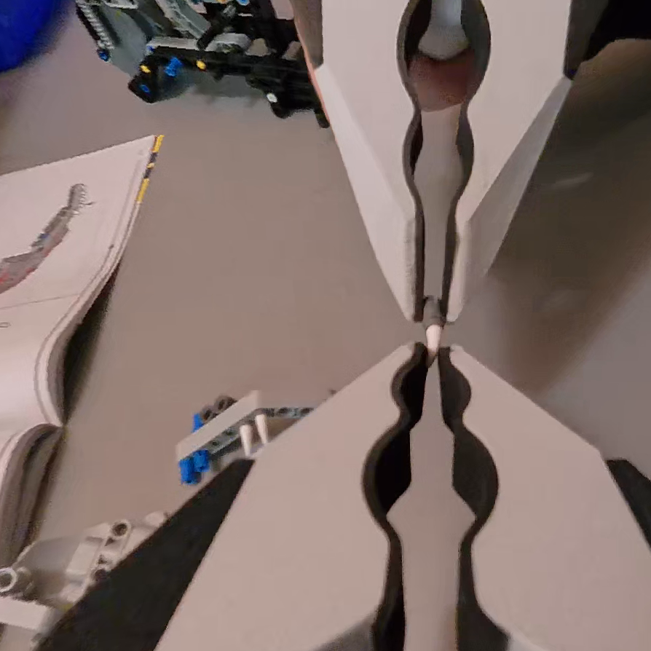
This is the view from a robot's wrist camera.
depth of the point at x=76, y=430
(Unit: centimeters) 26.9 centimeters
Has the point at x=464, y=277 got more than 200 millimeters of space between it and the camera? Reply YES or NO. NO
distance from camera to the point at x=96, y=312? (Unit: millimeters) 312 millimeters
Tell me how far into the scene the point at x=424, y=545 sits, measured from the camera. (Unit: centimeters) 17.5 centimeters
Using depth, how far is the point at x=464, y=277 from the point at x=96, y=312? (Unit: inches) 8.6 inches
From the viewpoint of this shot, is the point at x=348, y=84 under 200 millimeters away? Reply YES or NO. YES
